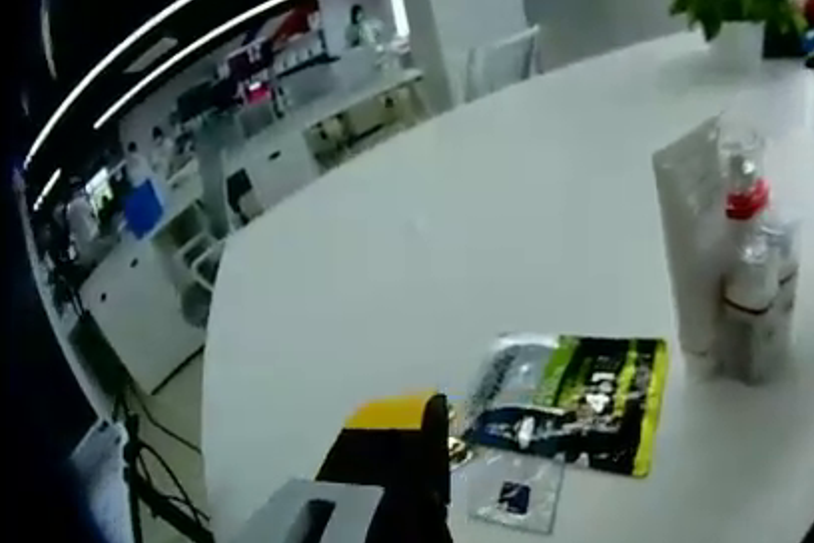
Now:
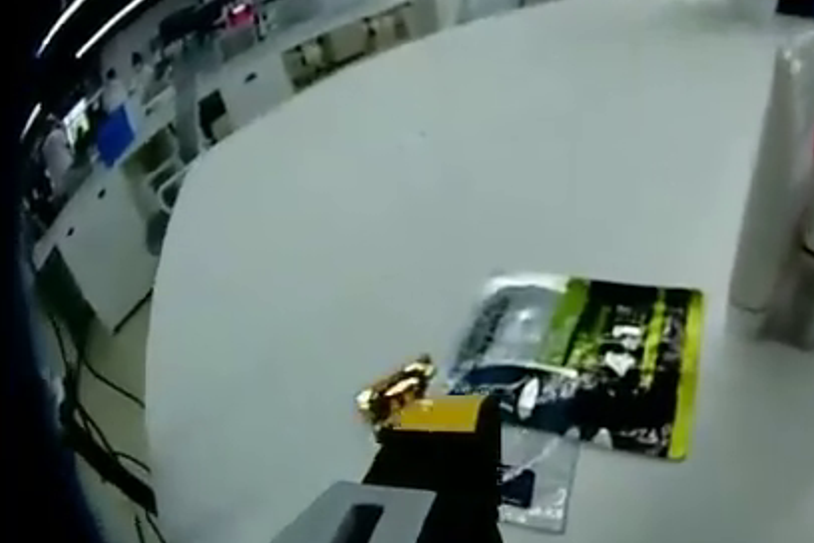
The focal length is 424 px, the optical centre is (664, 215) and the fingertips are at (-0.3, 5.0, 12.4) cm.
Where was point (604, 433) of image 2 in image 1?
[584, 457]
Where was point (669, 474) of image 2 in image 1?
[635, 488]
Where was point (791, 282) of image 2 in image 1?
[725, 329]
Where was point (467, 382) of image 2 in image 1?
[479, 422]
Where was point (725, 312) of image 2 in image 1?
[682, 357]
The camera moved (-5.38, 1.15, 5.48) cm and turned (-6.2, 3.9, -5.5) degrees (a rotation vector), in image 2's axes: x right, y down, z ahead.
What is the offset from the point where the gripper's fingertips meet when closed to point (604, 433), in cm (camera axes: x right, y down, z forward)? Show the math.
Same point in image 1: (584, 457)
Lens distortion: too large to triangulate
Depth ≈ 20.6 cm
Right of the camera ≈ -3.2 cm
Down from the camera ≈ 11.8 cm
Offset = (right, down, depth) − fingertips = (-3.2, 11.8, 20.6) − (-0.3, 5.0, 12.4) = (-2.9, 6.8, 8.2) cm
Between the fingers? no
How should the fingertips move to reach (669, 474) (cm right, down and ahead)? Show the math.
Same point in image 1: (635, 488)
Lens distortion: too large to triangulate
Depth ≈ 19.0 cm
Right of the camera ≈ 0.3 cm
Down from the camera ≈ 13.4 cm
Offset = (right, down, depth) − fingertips = (0.3, 13.4, 19.0) − (-0.3, 5.0, 12.4) = (0.6, 8.4, 6.6) cm
Between the fingers? no
